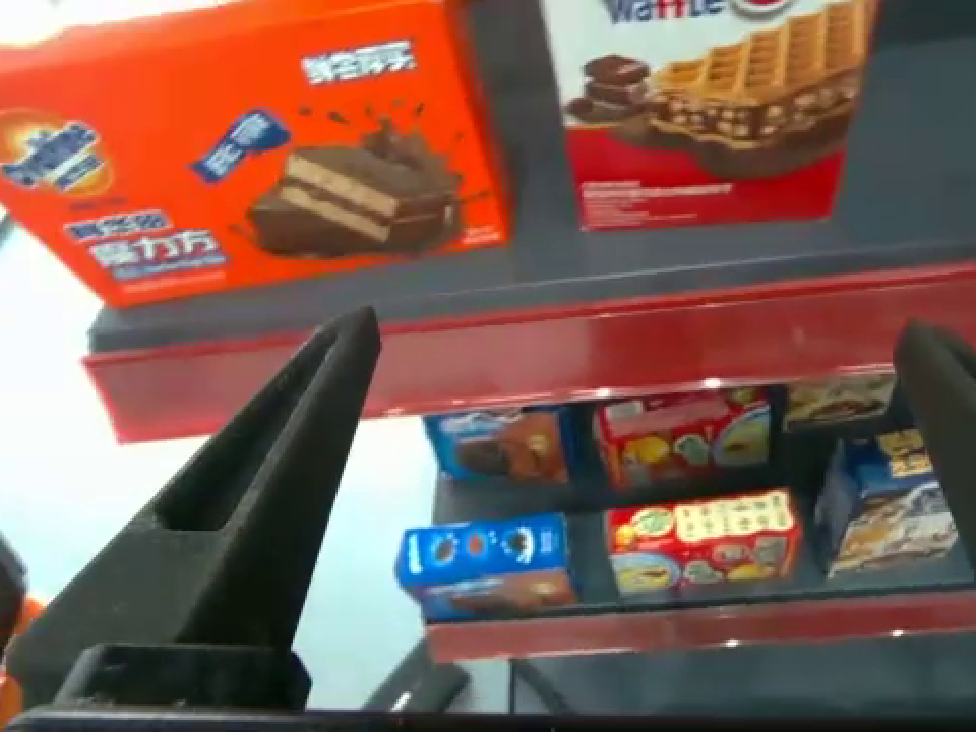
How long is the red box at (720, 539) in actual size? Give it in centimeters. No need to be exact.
14 centimeters.
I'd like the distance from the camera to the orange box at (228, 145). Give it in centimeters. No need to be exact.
The camera is 21 centimeters from the orange box at (228, 145).
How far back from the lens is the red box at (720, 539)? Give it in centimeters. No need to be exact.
I'd estimate 51 centimeters.
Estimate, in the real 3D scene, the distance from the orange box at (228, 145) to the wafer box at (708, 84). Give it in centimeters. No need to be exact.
About 15 centimeters, straight-line.
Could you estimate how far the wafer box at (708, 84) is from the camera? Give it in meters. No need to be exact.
Around 0.21 meters.
